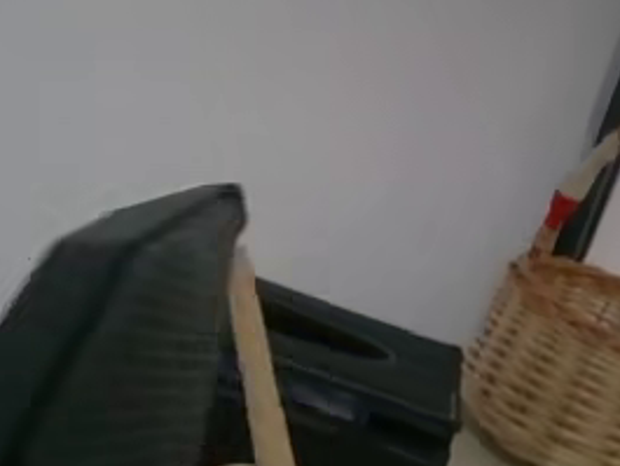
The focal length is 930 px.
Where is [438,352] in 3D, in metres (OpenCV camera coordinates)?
(0.071, 0.065, 0.511)

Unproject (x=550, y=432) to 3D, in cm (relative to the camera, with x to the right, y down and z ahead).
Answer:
(14.6, 12.1, 55.6)

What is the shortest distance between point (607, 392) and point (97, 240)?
20.09 inches

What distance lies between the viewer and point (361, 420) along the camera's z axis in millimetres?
446

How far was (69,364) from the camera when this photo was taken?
0.070 m

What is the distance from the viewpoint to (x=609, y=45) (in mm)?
830

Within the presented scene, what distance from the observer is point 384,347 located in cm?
49.9

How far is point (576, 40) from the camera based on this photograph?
0.819 m

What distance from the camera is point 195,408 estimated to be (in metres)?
0.094

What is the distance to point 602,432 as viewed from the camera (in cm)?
54.5

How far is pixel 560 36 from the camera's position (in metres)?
0.813

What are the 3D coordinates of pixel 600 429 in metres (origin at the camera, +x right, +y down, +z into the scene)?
(0.173, 0.119, 0.545)

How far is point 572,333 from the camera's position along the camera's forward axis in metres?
0.556
